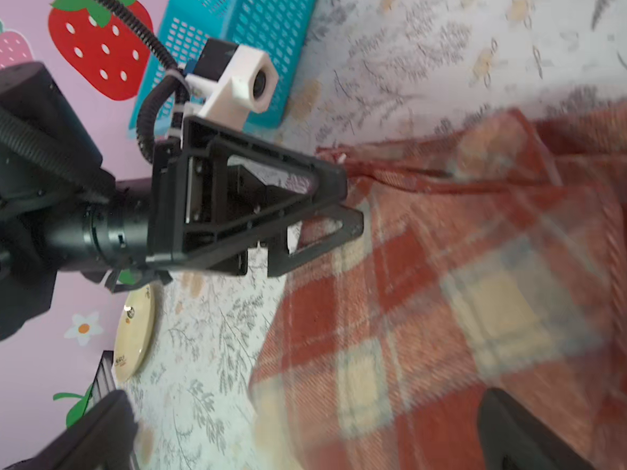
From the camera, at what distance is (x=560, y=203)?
0.479ft

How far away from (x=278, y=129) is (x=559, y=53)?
11.10 inches

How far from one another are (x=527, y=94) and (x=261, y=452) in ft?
1.019

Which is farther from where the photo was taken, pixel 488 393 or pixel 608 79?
pixel 608 79

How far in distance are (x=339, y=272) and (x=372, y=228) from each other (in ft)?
0.127

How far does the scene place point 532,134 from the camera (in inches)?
6.44

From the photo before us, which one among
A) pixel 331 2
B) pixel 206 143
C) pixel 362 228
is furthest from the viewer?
pixel 331 2

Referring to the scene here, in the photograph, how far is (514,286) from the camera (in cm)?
15.4

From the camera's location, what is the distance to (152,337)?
1.817 feet

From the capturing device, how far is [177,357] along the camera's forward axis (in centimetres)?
47.2

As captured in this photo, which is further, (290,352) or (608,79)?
(290,352)

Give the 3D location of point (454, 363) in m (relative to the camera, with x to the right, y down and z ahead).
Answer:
(0.064, 0.054, 0.168)

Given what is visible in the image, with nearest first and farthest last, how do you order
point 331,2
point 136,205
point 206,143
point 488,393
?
point 488,393 < point 206,143 < point 136,205 < point 331,2

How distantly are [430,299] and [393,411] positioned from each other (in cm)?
5.5

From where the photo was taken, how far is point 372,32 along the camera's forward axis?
0.322m

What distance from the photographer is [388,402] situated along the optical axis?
190mm

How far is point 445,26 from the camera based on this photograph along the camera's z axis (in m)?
0.258

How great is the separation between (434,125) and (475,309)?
0.433 feet

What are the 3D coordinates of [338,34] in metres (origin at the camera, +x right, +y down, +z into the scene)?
(0.026, -0.198, 0.363)

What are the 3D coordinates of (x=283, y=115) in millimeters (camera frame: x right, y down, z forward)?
(-35, -132, 410)

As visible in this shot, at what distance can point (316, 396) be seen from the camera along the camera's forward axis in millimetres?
224

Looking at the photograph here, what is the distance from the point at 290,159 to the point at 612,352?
0.140m

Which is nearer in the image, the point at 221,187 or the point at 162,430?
the point at 221,187
